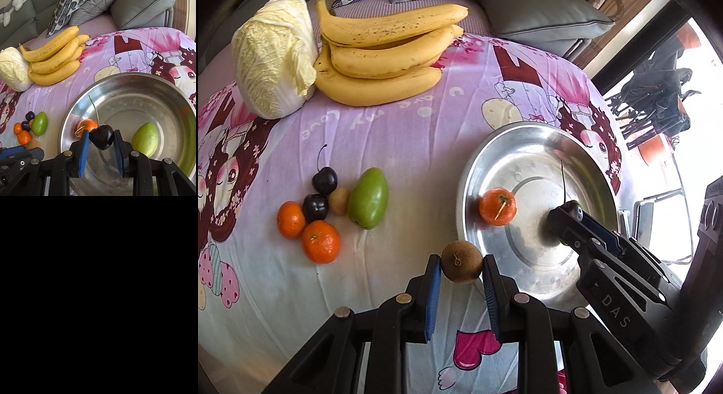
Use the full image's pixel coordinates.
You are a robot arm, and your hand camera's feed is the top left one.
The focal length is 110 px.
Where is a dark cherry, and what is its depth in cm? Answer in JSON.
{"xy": [102, 136], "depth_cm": 11.1}
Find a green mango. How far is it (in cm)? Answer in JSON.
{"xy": [146, 141], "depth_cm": 13.4}
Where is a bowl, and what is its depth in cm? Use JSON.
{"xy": [133, 79], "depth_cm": 19.6}
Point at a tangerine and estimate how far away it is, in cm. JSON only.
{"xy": [88, 125], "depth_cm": 17.4}
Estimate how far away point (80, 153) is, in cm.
8.1
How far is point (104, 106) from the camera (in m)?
0.21
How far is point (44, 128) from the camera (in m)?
0.22
